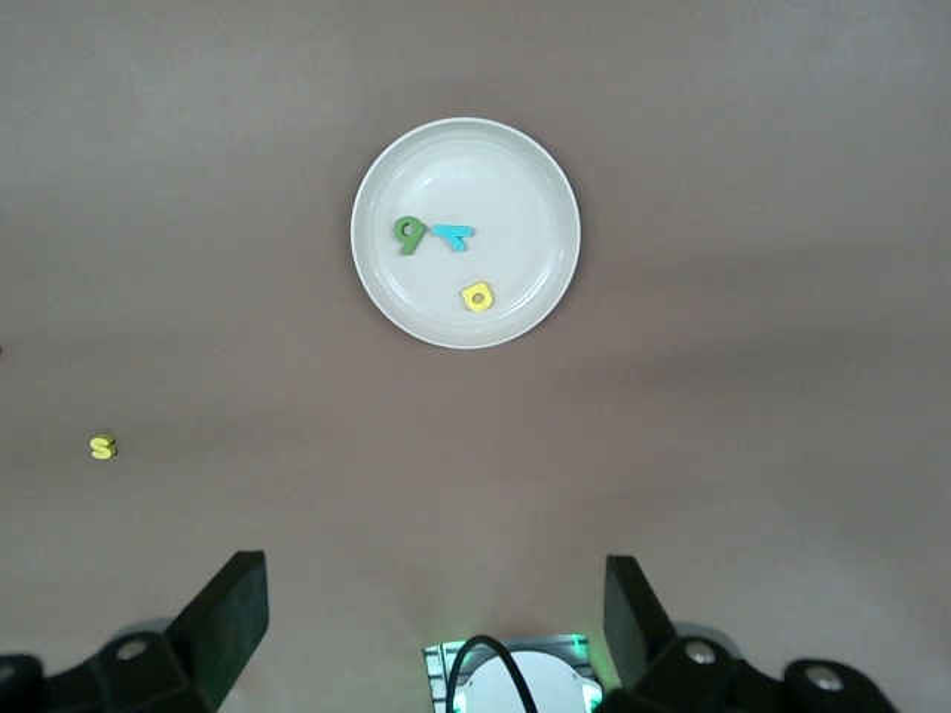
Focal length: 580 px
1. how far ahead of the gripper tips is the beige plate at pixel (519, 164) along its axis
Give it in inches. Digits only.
13.7
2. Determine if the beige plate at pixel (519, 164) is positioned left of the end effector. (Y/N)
N
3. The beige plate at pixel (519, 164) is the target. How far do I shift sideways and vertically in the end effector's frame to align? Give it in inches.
1.9 right, then 7.3 up
